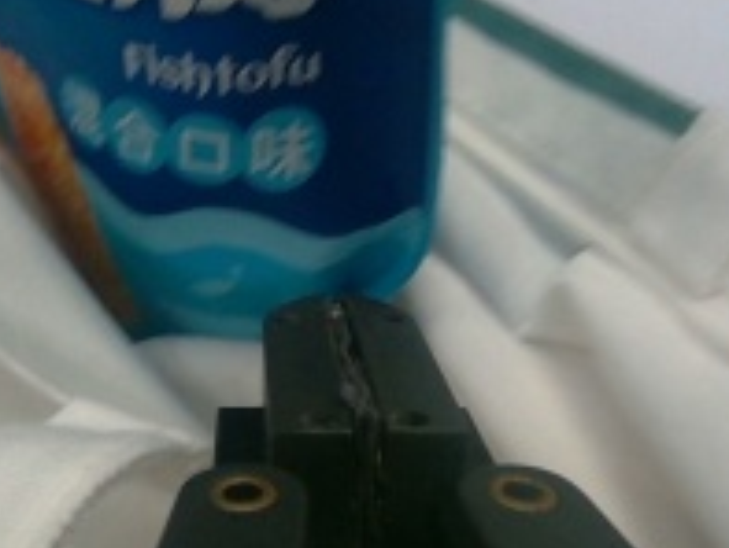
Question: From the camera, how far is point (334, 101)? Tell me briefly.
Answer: Somewhere near 0.148m.

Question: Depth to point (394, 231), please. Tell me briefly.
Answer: Roughly 0.169m.

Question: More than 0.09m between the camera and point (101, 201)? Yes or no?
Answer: yes

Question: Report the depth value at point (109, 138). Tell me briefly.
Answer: Depth: 0.161m.

